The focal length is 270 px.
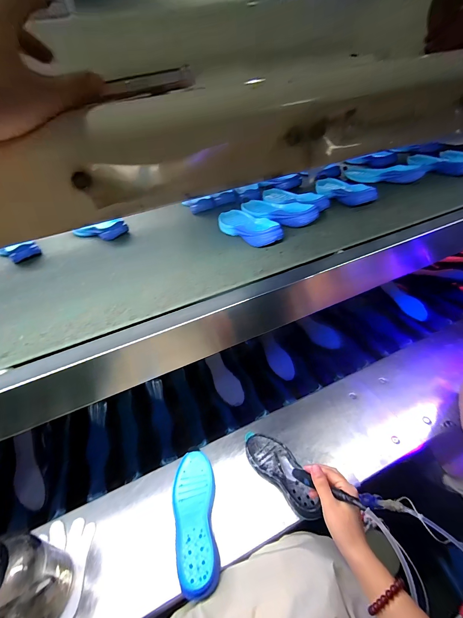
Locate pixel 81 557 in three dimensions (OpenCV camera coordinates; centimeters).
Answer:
(-30.9, 51.1, 56.1)

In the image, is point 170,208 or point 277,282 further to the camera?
point 170,208

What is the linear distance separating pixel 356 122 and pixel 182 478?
72.0 cm

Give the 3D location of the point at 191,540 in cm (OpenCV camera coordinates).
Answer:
(-7.9, 46.0, 54.1)

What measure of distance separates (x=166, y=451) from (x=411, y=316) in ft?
3.36

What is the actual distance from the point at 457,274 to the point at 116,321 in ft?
4.64

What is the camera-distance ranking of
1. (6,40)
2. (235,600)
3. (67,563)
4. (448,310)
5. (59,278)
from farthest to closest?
(448,310) > (59,278) > (67,563) > (235,600) > (6,40)

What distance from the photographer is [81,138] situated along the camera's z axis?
205 millimetres

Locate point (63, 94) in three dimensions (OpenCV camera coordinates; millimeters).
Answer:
(-125, -159, 203)

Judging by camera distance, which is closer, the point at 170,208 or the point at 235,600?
the point at 235,600

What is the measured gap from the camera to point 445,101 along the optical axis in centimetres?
31.7

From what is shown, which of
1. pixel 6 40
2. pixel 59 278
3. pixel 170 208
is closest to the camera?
pixel 6 40

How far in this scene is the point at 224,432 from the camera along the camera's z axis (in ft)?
2.54

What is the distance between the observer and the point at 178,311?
1.629ft

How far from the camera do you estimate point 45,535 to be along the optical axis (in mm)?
583

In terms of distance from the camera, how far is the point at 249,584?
49.3cm

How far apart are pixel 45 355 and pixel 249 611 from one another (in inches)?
21.95

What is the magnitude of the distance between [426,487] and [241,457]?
574mm

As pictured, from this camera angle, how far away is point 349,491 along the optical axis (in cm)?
39.8

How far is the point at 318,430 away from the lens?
0.71 metres

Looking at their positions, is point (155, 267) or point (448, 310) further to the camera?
point (448, 310)

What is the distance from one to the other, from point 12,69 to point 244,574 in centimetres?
74.5

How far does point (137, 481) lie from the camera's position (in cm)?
67.4
